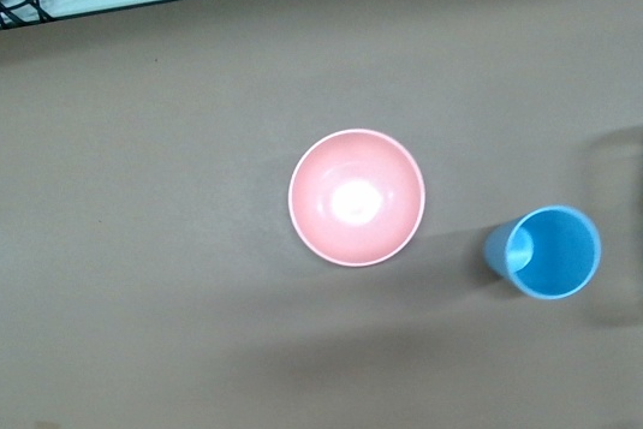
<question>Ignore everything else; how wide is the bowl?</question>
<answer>Something like 5.4 inches.</answer>
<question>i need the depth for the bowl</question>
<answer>Looks like 19.9 inches.</answer>
